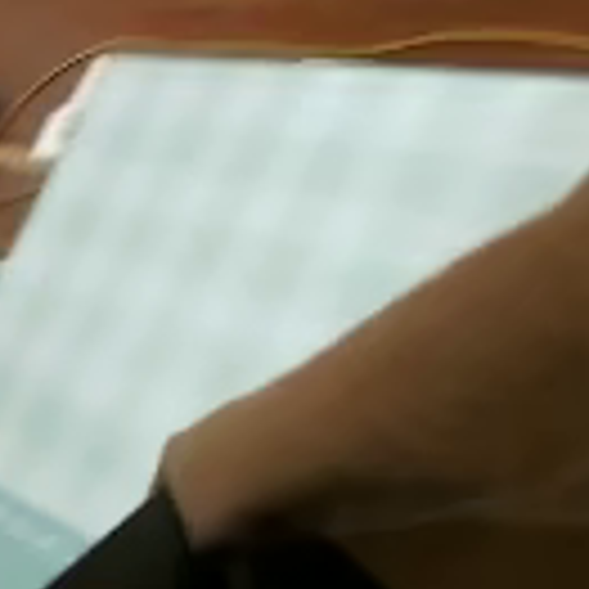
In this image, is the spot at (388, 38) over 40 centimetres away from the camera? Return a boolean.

True

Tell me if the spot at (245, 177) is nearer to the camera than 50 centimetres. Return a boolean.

False

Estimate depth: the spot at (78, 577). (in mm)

About 140 millimetres

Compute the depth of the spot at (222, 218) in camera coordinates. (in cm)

About 72.2 centimetres

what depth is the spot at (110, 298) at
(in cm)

About 75.3 centimetres

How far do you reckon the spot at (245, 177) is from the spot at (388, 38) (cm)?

About 13.5 centimetres

